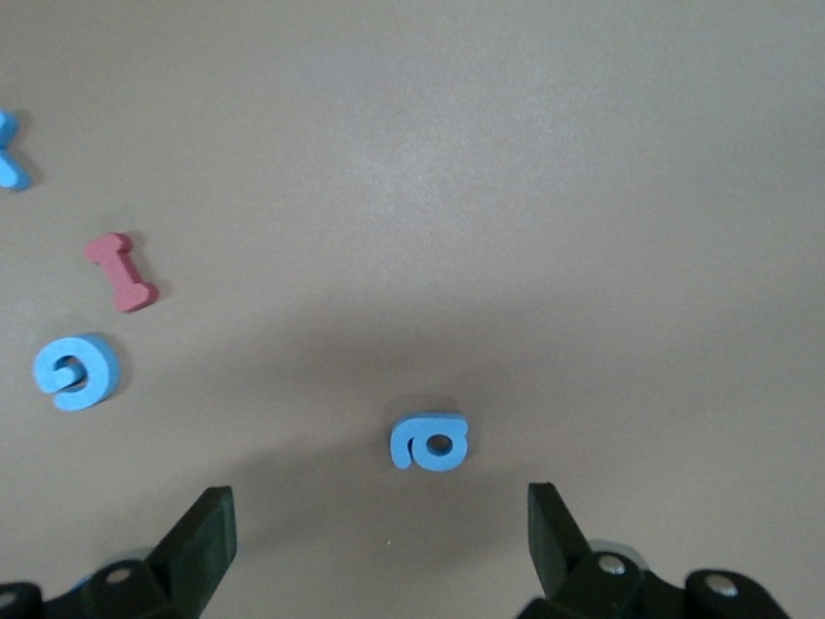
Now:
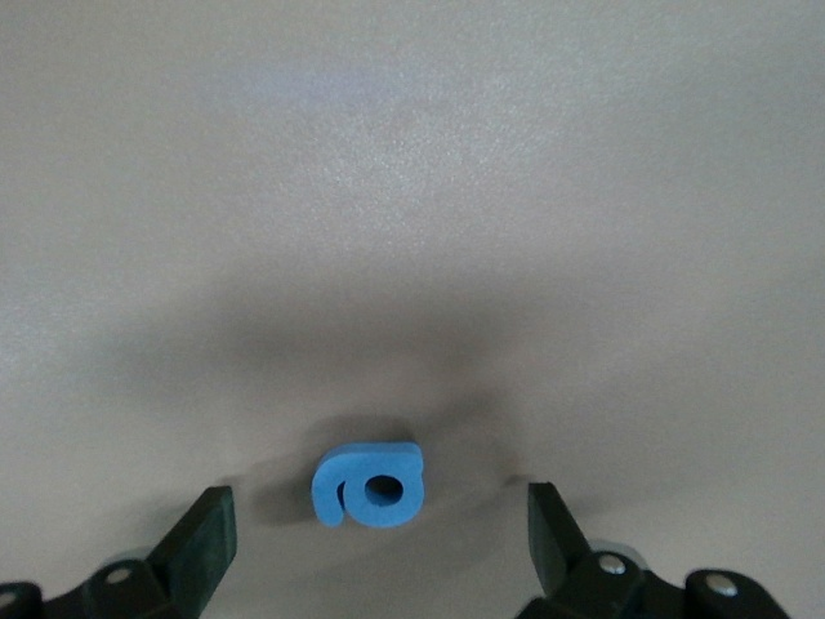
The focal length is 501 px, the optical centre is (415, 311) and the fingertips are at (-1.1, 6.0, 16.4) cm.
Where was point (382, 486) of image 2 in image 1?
[439, 442]
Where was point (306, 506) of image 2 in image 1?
[386, 453]
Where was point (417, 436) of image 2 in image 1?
[463, 409]
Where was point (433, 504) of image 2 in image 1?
[474, 456]
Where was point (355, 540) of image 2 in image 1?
[417, 480]
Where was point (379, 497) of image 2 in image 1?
[436, 449]
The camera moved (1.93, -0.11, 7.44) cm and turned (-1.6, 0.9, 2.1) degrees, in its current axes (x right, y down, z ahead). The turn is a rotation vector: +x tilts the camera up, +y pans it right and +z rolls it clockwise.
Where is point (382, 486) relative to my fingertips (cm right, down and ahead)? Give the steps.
Match in image 1: (439, 442)
Lens distortion: small
Without the rotation = (439, 442) rotated by (1.6, -0.9, -2.1) degrees = (435, 426)
Parallax in y = 426 - 486 = -60 px
Pixels from centre = 426 - 311 = 115 px
Depth = (focal length * move down - pixels from centre * move ahead) / parallax = (501 * (-0.11) - 115 * 7.44) / (-60) = (-55.11 - 855.6) / (-60) = -910.71 / (-60) = 15.2 cm
Right of the camera = (x - centre x) * depth / focal length = (382 - 415) * 15.2 / 501 = -1.0 cm
Down from the camera = (y - centre y) * depth / focal length = (486 - 311) * 15.2 / 501 = 5.3 cm
From the fingertips = (right, down, depth) - fingertips = (-1.0, 5.3, 15.2) - (-1.1, 6.0, 16.4) = (0.1, -0.7, -1.2) cm
Between the fingers? yes
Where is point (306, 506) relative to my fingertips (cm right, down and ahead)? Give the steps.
Match in image 1: (386, 453)
Lens distortion: small
Without the rotation = (386, 453) rotated by (1.6, -0.9, -2.1) degrees = (383, 439)
Parallax in x = 383 - 306 = 77 px
Pixels from centre = 383 - 415 = -32 px
Depth = (focal length * move right - pixels from centre * move ahead) / parallax = (501 * 1.93 - (-32) * 7.44) / 77 = (966.93 - (-238.08)) / 77 = 1205.01 / 77 = 15.6 cm
Right of the camera = (x - centre x) * depth / focal length = (306 - 415) * 15.6 / 501 = -3.4 cm
Down from the camera = (y - centre y) * depth / focal length = (506 - 311) * 15.6 / 501 = 6.1 cm
From the fingertips = (right, down, depth) - fingertips = (-3.4, 6.1, 15.6) - (-1.1, 6.0, 16.4) = (-2.3, 0.1, -0.8) cm
Between the fingers? maybe
